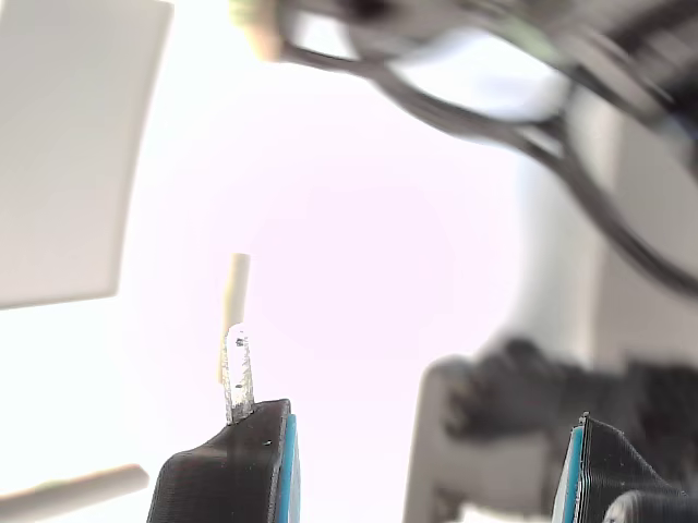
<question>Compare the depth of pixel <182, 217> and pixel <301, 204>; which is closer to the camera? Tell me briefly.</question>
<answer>pixel <182, 217></answer>
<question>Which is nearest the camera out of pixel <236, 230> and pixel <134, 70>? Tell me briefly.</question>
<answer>Pixel <134, 70>, it seems.</answer>
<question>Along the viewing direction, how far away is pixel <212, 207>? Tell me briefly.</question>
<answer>Somewhere near 28.9 centimetres.</answer>
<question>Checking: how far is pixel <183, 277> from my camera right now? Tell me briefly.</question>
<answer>27.6 centimetres, roughly.</answer>
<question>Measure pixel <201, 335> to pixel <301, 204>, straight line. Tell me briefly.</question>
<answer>I get 8.2 centimetres.</answer>
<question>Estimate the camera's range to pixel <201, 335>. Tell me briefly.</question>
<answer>About 28.3 centimetres from the camera.</answer>
